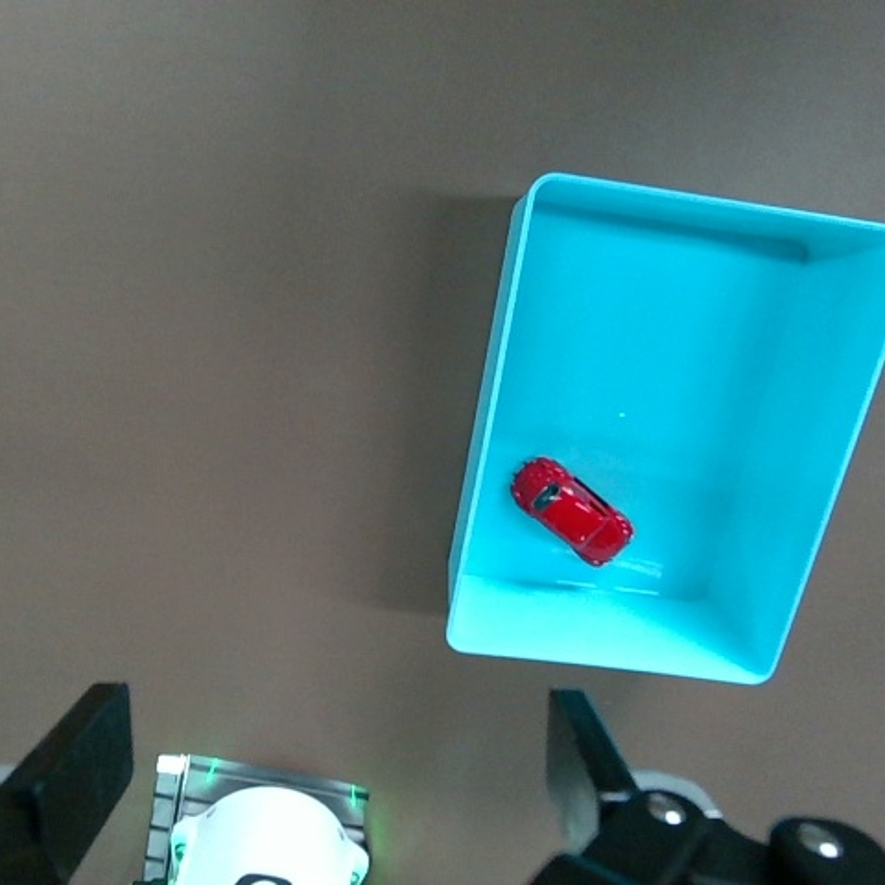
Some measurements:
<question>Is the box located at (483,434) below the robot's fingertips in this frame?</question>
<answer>No.</answer>
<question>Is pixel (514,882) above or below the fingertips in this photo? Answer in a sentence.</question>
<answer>Pixel (514,882) appears below the fingertips in the photo.</answer>
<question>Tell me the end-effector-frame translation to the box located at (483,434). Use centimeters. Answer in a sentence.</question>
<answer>The fingertips will meet the box located at (483,434) after a gripper-frame move of 6.5 centimetres to the right, 3.8 centimetres up and 24.7 centimetres forward.</answer>
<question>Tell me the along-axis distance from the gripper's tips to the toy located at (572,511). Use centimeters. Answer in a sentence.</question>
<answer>The forward offset of the toy located at (572,511) from the gripper's fingertips along the approach axis is 28.4 centimetres.</answer>
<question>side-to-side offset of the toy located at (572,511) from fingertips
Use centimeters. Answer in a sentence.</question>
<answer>The left/right displacement of the toy located at (572,511) relative to the tool tip is 12.7 centimetres to the right.</answer>
